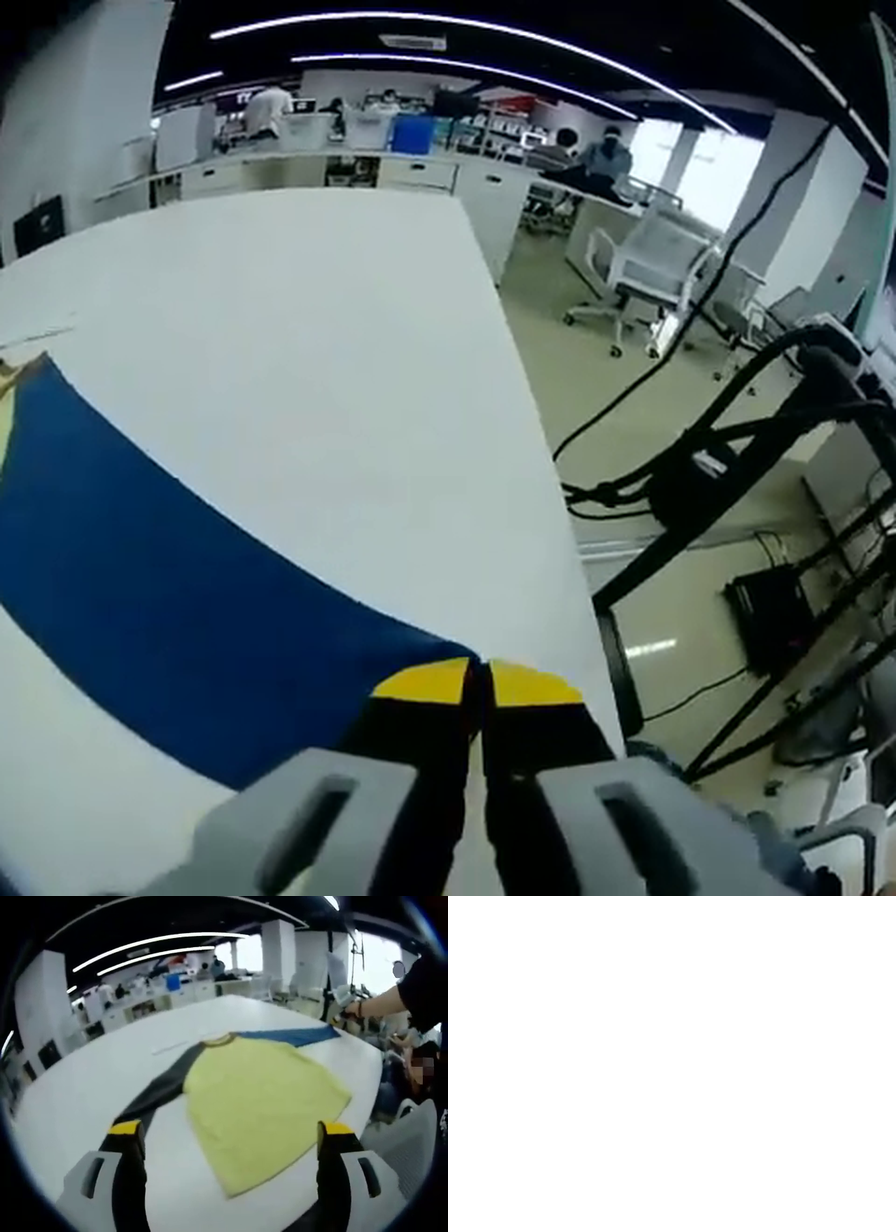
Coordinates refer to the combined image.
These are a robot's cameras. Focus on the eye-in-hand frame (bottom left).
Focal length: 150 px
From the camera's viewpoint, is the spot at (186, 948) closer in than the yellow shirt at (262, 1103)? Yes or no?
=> No.
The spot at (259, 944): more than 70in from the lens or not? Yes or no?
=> Yes.
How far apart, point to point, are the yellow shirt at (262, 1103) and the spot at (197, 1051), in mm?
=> 260mm.
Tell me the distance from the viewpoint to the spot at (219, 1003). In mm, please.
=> 978mm.
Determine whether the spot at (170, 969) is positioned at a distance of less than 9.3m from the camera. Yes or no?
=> Yes.
